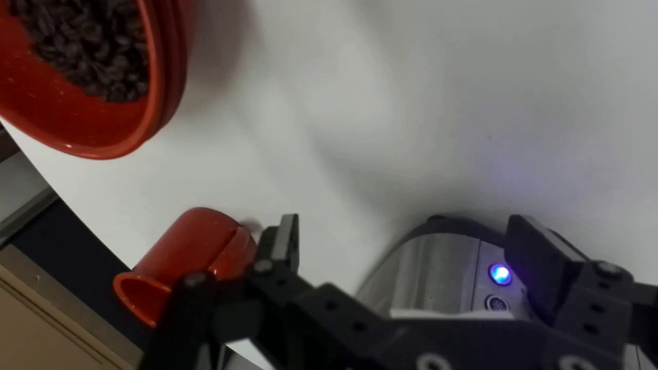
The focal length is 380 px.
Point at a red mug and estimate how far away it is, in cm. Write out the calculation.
Position in the image: (206, 243)
Edges: (136, 315), (236, 221)
Size in pixels = sqrt((236 - 136)^2 + (315 - 221)^2) = 137 px
Physical size: about 11.8 cm
Distance from the camera = focal length * physical size / size in pixels = 380 * 11.8 / 137 = 32.7 cm
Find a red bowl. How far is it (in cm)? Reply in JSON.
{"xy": [94, 129], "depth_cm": 21.8}
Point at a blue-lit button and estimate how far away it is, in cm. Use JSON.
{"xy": [499, 271], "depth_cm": 19.2}
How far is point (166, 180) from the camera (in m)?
0.324
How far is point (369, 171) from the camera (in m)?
0.237
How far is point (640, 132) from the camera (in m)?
0.168
